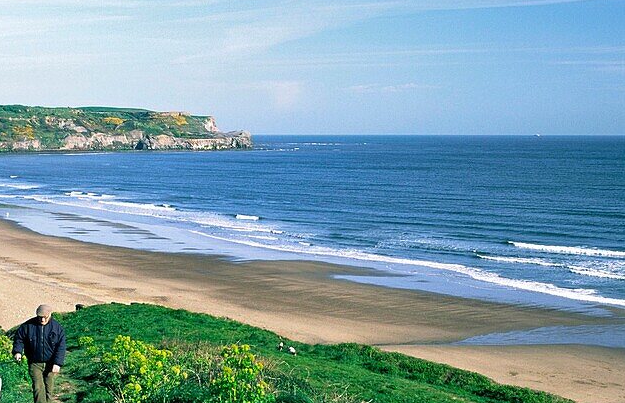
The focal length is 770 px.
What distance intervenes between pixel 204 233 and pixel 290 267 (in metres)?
14.2

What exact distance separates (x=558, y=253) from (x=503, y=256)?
12.5ft

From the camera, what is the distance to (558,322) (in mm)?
30209

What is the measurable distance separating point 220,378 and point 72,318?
13586 mm

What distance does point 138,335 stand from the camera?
19338mm

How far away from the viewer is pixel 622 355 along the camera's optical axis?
85.7 ft

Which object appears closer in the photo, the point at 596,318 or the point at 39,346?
the point at 39,346

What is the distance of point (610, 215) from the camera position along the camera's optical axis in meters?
62.3

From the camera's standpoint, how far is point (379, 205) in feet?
232

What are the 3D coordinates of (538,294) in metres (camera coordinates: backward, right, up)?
(-34.78, 9.78, -4.09)

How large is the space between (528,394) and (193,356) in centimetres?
860

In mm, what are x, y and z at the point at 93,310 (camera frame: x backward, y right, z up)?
(-22402, -6569, -3280)

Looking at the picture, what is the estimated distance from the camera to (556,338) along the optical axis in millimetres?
27897

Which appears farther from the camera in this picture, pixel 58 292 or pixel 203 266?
pixel 203 266

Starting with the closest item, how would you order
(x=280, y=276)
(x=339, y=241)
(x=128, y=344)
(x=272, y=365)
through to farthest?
(x=128, y=344), (x=272, y=365), (x=280, y=276), (x=339, y=241)

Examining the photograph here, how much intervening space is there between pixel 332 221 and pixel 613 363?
3603cm

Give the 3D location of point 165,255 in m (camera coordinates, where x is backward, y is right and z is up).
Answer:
(-41.94, -8.17, -3.01)

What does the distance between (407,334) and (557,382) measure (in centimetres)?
608

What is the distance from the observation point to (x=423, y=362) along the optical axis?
67.1 feet

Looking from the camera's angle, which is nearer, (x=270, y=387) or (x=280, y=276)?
(x=270, y=387)

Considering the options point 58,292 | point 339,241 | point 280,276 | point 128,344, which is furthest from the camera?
point 339,241

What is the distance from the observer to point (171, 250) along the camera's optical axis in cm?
4383

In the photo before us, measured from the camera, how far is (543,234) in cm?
5341
